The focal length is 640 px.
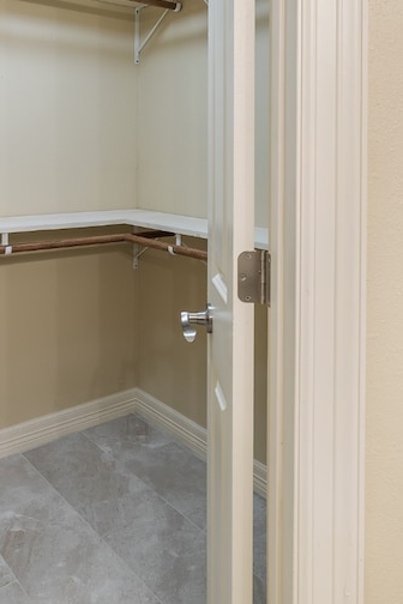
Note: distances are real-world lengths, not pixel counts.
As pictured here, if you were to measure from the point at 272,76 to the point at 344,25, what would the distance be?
0.14 m

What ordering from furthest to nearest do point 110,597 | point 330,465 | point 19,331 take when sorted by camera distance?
point 19,331
point 110,597
point 330,465

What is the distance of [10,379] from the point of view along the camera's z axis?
2.97m

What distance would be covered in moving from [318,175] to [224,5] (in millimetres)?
531

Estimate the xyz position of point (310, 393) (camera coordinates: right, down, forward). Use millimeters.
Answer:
(157, 134, 964)

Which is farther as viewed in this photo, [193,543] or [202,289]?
[202,289]

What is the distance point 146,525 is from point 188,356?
904 millimetres

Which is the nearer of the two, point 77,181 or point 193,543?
point 193,543

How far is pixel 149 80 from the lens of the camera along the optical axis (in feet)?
10.5

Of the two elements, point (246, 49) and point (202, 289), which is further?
point (202, 289)

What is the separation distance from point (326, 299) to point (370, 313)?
69 millimetres

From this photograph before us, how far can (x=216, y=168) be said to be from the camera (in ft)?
4.64

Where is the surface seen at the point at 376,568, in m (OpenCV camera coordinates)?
(0.26, 0.40, 1.01)

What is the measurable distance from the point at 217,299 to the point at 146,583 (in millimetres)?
1225

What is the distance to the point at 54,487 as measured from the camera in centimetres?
271

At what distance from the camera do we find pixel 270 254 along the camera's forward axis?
1.06m

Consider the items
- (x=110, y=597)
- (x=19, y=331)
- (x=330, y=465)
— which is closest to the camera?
(x=330, y=465)

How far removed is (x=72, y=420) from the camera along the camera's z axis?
322cm

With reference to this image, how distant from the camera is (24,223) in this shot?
8.92 feet

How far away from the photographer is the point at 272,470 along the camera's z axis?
3.46 ft

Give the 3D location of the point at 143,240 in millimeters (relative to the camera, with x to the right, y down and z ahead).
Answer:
(-279, -293, 2986)

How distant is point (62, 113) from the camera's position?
9.88 feet

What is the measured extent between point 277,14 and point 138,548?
75.3 inches
